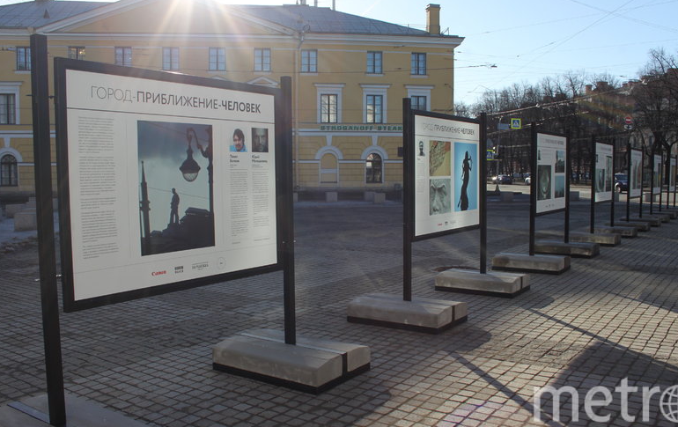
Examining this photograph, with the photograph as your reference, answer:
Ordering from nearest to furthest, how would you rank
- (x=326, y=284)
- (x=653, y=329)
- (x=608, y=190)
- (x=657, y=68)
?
(x=653, y=329) < (x=326, y=284) < (x=608, y=190) < (x=657, y=68)

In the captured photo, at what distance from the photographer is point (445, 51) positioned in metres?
43.6

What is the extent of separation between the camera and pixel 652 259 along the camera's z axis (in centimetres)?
1216

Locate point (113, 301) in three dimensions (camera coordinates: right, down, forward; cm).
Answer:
(-149, 58, 401)

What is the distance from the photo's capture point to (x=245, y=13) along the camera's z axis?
4090 cm

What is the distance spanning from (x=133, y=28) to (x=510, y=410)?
41.8 m

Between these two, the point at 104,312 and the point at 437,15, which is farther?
the point at 437,15

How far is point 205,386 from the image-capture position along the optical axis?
5.01 metres

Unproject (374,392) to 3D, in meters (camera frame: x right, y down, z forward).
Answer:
(0.28, 1.42, 4.84)

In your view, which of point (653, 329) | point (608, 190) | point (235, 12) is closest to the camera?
point (653, 329)

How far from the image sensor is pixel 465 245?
1531 cm

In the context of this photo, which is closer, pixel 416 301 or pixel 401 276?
pixel 416 301

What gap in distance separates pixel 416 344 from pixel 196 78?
343 centimetres

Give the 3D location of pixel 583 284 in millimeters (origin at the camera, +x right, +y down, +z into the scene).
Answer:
(3811, 1112, 9446)

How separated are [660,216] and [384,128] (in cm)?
2450

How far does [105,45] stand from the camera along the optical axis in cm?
4103

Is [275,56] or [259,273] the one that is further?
[275,56]

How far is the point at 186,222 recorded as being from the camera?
451 cm

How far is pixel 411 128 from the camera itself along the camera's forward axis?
7136 millimetres

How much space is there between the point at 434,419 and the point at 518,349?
1.97 meters

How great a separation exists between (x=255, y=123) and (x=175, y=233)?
3.91 feet

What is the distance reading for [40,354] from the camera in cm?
597

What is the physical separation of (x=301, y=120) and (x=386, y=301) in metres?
36.2
